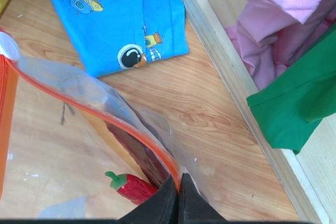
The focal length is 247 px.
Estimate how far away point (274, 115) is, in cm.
27.2
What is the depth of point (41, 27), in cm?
33.9
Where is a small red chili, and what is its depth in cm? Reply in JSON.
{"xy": [133, 185], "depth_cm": 34.2}
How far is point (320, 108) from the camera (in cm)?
22.0
